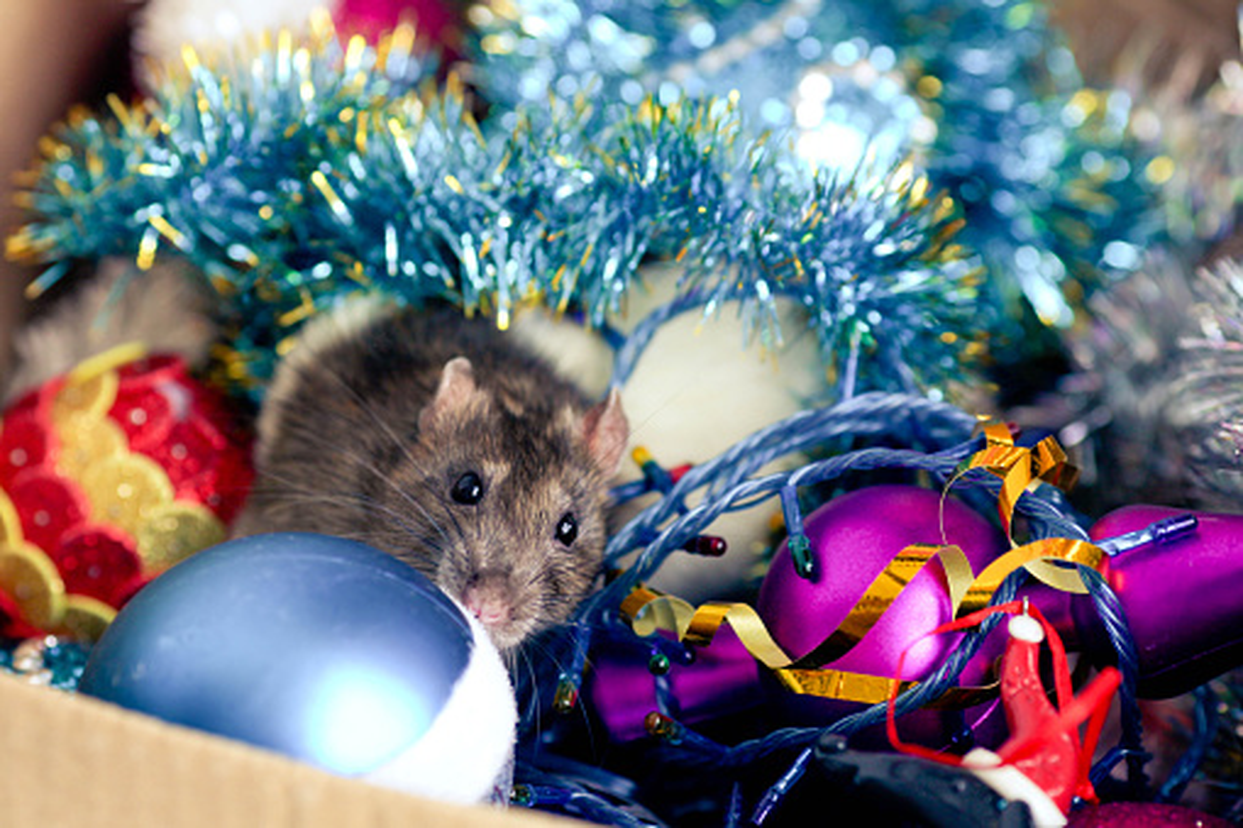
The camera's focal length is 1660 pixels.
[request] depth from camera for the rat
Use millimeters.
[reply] 361
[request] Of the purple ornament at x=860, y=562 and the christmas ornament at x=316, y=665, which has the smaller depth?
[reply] christmas ornament
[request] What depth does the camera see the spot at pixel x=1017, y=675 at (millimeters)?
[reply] 289
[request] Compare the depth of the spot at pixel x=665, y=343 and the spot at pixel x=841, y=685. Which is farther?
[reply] spot at pixel x=665, y=343
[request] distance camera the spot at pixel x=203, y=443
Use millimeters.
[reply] 390
